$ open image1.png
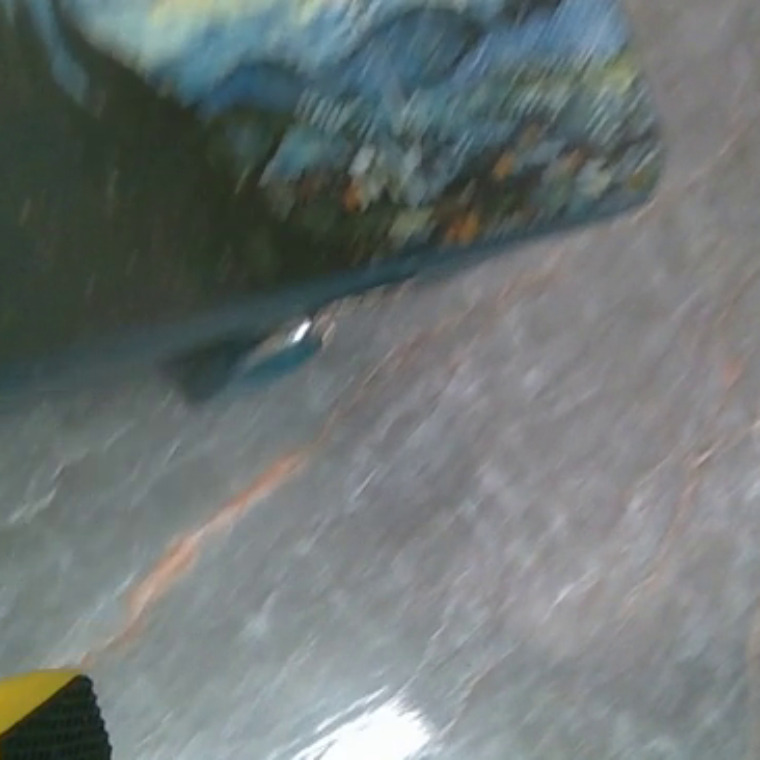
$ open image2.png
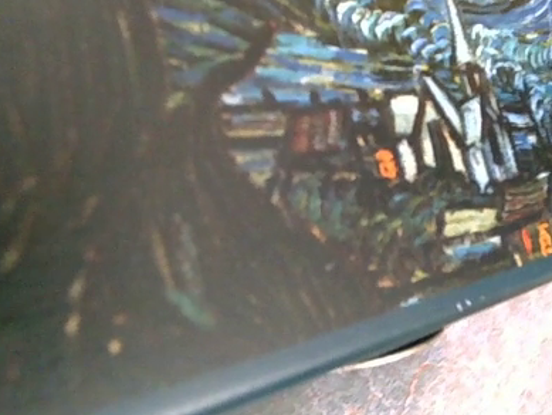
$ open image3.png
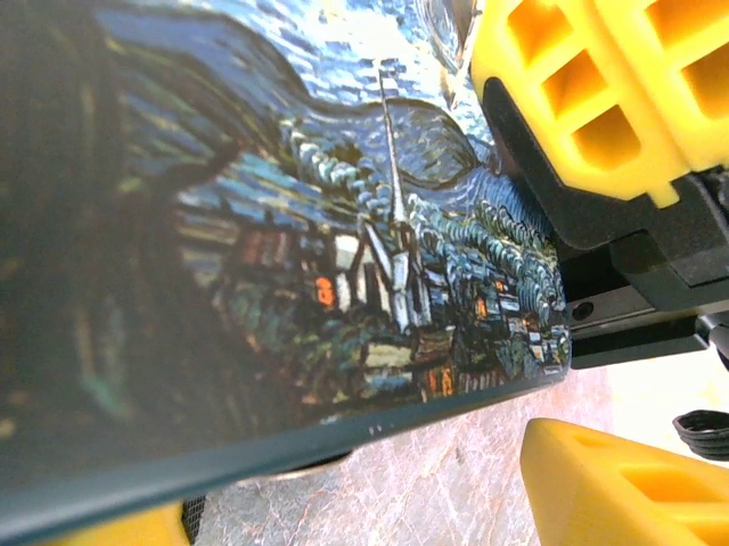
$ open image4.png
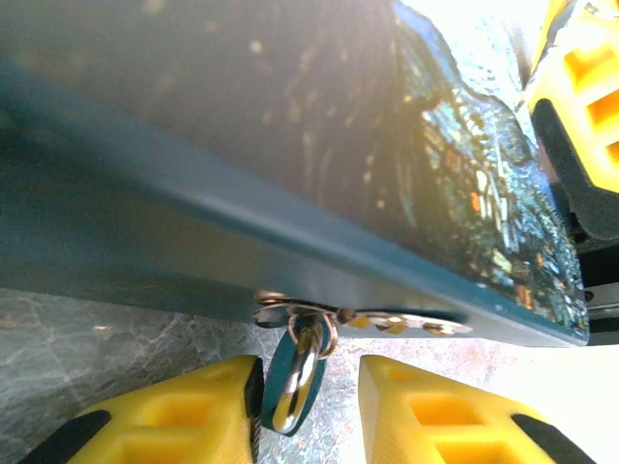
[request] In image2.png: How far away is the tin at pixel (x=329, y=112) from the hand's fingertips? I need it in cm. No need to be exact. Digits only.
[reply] 6
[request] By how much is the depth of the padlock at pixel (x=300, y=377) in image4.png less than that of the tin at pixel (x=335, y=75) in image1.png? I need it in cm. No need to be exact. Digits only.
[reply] 7
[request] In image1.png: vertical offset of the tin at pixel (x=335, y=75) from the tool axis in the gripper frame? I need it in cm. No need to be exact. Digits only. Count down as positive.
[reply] -6
